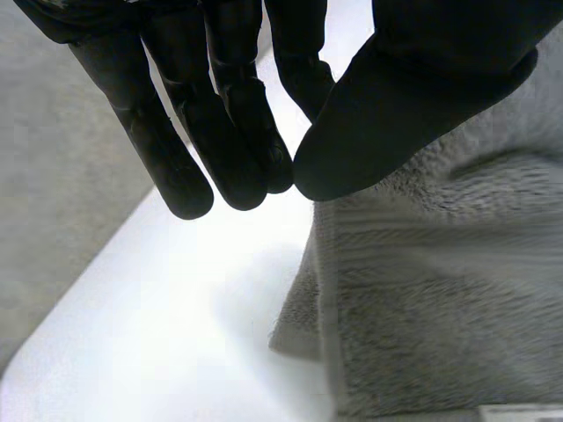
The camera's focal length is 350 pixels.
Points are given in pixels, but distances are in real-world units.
- dist the spot at (165,285) to the spot at (106,357): 108 mm
- depth of the spot at (124,247): 564 mm
- measured depth of the spot at (55,115): 551 mm
- the spot at (165,285) depth from viewpoint: 425 mm
- the spot at (351,33) or the spot at (0,122) farther away: the spot at (351,33)
- camera range to the spot at (106,357): 409 mm
